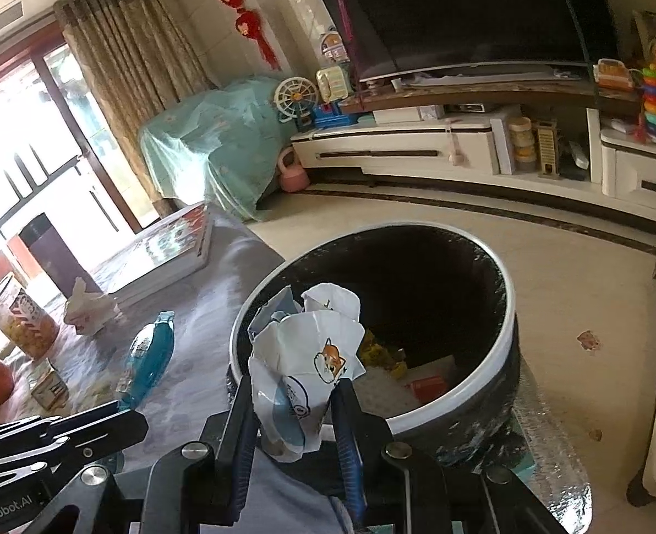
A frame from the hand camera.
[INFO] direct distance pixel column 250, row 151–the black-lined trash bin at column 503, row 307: 1.74m
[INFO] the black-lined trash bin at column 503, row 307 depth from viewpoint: 0.19m
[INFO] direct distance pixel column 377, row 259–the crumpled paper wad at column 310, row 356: 0.20m
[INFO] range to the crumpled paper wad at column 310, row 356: 0.10m
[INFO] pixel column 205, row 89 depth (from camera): 2.35m
